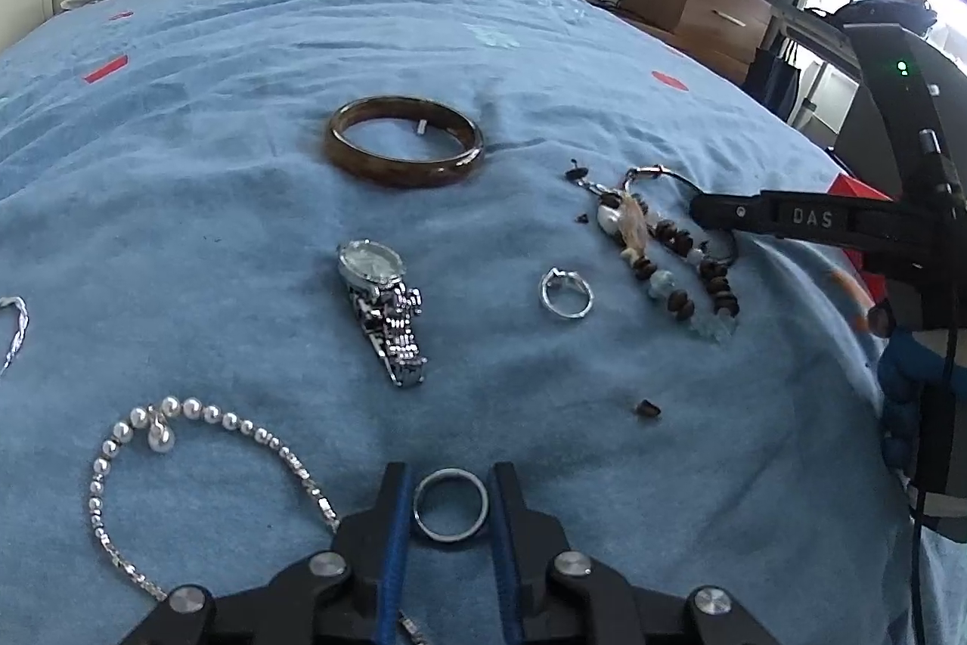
Teleop here, how wide is the silver watch at <371, 267> so I can set the jaws (m)?
0.021 m

depth of the blue cover at <136, 175>
Give it in m.
0.160 m

Range to the silver watch at <371, 267> (m)?
0.151 m

Please determine how far apart the silver watch at <371, 267> and the blue cover at <136, 175> are. Give it in m.
0.124 m

